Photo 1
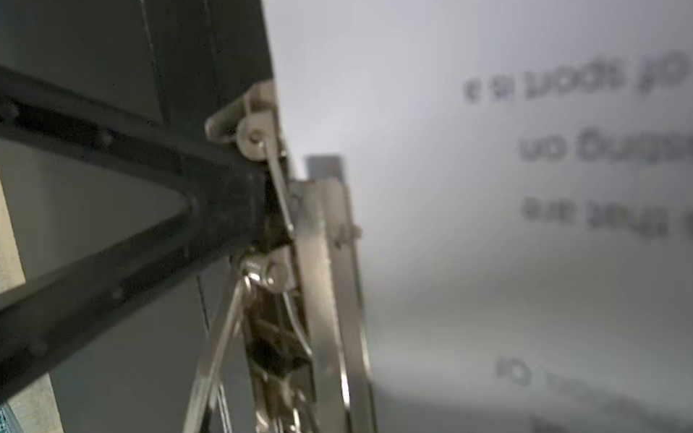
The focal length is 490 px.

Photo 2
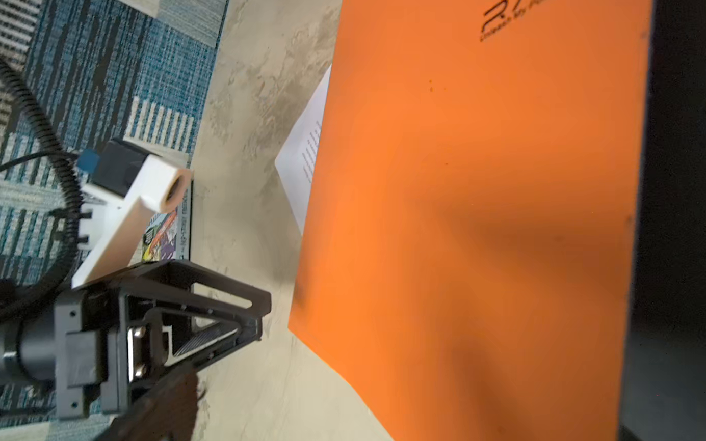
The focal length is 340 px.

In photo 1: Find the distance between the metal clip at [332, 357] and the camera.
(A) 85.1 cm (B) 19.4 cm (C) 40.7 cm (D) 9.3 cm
(D) 9.3 cm

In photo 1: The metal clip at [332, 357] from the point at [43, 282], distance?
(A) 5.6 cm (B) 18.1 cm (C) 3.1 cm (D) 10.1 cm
(A) 5.6 cm

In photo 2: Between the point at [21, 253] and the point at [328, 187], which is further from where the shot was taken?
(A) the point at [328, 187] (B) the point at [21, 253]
(B) the point at [21, 253]

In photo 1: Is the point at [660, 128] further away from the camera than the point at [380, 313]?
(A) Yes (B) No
(B) No

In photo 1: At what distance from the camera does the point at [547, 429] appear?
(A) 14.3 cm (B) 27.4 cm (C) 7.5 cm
(C) 7.5 cm

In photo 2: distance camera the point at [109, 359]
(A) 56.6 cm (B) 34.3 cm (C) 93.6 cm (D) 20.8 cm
(D) 20.8 cm

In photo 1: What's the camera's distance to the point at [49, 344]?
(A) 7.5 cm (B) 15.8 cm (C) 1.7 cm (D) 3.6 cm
(A) 7.5 cm

